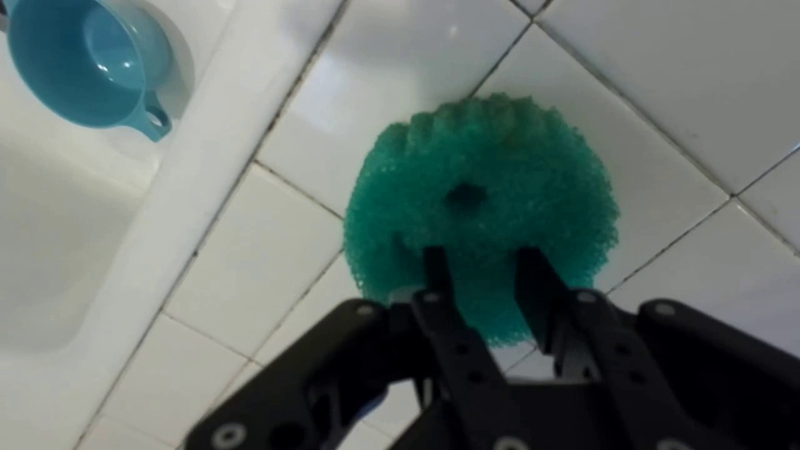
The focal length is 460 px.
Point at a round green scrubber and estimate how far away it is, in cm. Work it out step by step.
Location: (482, 183)
Endpoints: (363, 165), (606, 257)
Size in the image = √((606 - 363)² + (257 - 165)²) = 260 px
Real size ≈ 9.1 cm
Distance from the camera = focal length × real size / size in the image = 460 × 9.1 / 260 = 16.1 cm
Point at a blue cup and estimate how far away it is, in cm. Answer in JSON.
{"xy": [90, 49], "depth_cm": 36.0}
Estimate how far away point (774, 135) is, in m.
0.17
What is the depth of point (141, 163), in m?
0.41
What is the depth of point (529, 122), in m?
0.14
